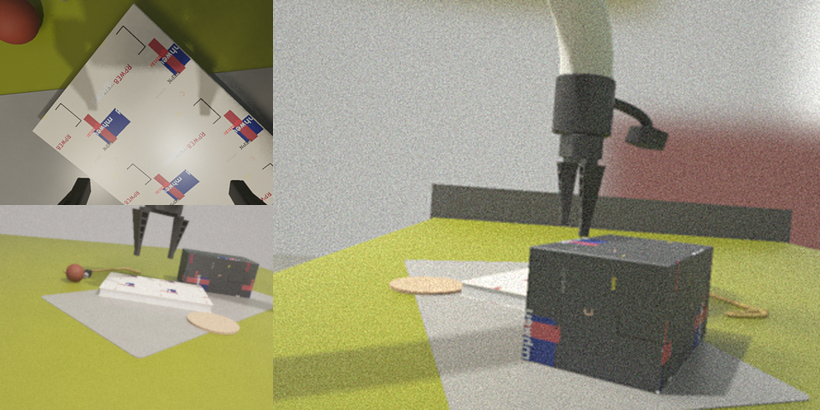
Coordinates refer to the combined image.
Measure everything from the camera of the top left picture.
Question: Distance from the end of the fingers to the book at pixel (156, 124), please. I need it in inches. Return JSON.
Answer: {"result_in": 2.5}

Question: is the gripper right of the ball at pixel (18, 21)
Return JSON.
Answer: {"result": true}

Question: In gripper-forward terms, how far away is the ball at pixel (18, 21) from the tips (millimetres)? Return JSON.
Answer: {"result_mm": 51}

